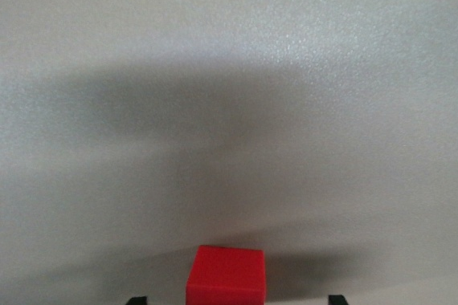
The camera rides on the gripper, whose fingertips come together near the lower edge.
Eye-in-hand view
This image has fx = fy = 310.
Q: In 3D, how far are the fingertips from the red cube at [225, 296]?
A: 3 centimetres
